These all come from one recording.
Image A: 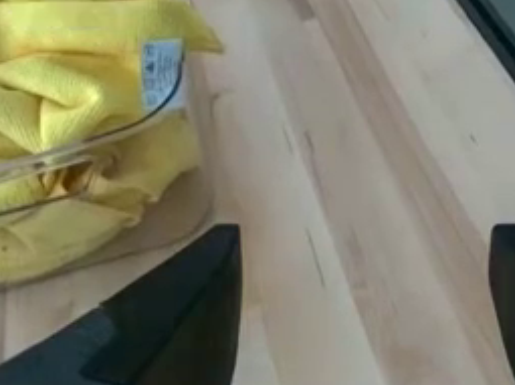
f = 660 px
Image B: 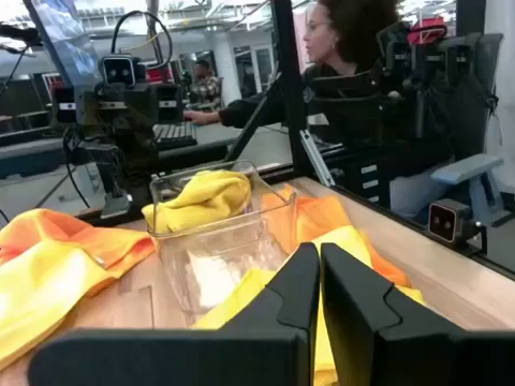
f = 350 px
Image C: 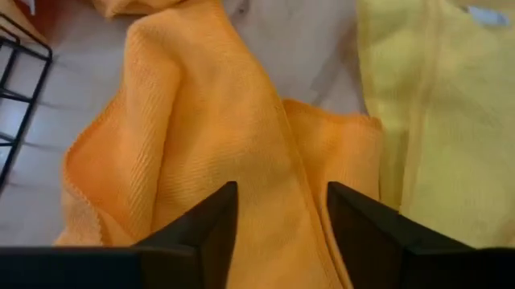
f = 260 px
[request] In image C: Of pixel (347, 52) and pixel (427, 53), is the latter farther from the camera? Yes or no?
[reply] no
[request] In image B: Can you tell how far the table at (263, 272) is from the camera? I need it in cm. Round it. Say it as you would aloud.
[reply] thirty-seven centimetres
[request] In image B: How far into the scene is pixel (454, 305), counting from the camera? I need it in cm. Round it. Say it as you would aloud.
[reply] thirty-three centimetres
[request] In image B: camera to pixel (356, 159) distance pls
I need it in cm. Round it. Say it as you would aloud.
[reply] eighty-four centimetres
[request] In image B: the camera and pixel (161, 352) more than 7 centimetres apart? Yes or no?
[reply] no
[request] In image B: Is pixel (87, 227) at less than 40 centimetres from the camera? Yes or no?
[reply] no
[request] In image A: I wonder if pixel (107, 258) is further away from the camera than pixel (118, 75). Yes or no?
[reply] yes
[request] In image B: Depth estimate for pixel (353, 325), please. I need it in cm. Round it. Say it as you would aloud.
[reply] seven centimetres
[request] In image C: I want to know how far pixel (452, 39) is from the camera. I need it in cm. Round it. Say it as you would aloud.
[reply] twelve centimetres
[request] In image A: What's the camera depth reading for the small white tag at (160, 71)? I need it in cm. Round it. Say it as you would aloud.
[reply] thirty centimetres
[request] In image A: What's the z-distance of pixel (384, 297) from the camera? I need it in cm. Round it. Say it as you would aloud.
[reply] thirty-three centimetres
